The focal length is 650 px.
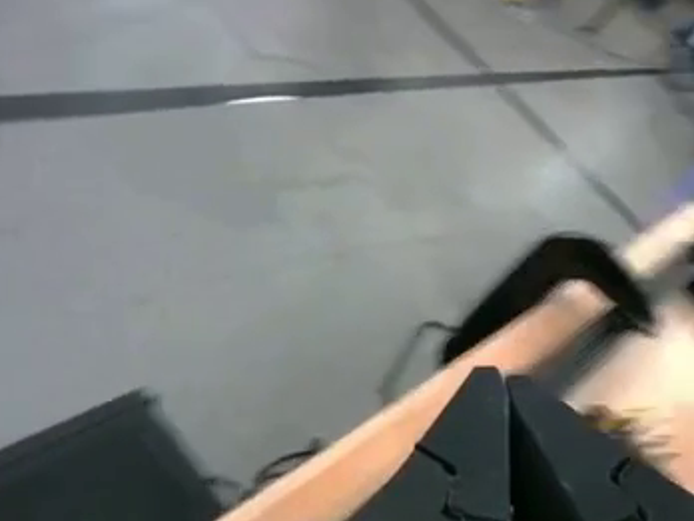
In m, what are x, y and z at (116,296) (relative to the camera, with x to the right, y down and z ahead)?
(-0.409, 0.067, 1.249)

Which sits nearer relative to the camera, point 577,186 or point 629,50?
point 577,186

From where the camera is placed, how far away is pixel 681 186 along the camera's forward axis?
118.01 inches

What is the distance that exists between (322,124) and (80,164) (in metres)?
0.713

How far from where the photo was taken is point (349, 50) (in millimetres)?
2333

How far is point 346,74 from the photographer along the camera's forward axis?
220.1 centimetres

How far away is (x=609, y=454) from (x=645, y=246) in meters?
0.416

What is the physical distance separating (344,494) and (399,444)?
3.2 cm

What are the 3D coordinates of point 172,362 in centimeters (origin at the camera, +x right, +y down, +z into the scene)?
(-30.0, 18.0, 119.4)

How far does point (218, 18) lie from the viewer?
208.2 centimetres

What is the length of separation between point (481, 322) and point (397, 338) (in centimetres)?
109.2

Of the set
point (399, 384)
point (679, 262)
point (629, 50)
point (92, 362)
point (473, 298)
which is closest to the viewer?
point (679, 262)

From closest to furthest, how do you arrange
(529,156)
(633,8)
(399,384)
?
(399,384), (529,156), (633,8)

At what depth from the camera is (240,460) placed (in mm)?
1116

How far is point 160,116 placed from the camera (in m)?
1.651

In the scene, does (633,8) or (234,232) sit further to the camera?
(633,8)

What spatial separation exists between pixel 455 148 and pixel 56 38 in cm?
117.8

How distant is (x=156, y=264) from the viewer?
133.6 cm

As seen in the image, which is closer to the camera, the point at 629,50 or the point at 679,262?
the point at 679,262

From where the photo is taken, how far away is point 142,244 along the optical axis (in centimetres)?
135.5

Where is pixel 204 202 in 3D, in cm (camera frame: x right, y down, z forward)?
(-30.7, -12.7, 150.7)

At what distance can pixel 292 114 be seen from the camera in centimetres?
189.7

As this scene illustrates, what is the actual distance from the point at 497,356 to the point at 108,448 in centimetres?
36.9
